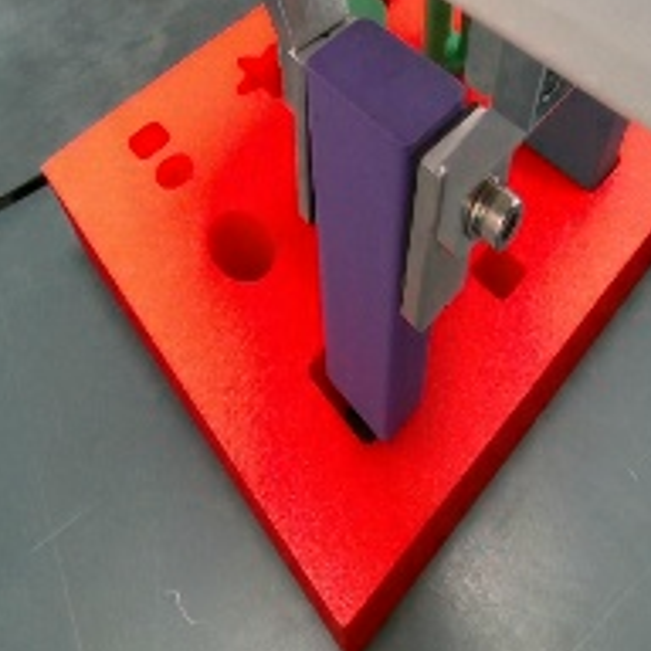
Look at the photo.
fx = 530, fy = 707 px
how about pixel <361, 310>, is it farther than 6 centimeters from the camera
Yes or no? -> yes
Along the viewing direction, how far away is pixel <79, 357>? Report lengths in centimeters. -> Approximately 28.2 centimeters.
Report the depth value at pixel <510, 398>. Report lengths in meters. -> Somewhere near 0.194 meters.
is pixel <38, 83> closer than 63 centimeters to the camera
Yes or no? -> yes
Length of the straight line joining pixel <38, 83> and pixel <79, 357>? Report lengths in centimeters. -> Estimated: 14.5 centimeters.
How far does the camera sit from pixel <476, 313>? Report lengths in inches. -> About 8.3 inches from the camera.
